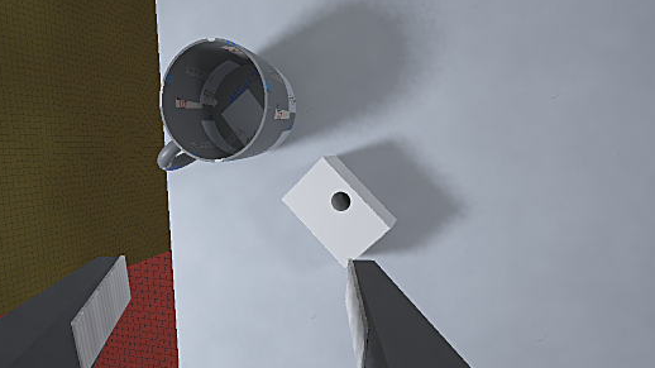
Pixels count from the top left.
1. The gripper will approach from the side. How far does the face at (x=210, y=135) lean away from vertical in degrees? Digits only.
5
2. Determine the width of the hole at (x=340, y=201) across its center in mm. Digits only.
13
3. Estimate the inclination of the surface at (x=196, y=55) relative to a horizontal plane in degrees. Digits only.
89
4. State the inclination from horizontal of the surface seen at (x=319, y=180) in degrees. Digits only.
0
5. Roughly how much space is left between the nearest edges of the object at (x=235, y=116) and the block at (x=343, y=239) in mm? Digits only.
33
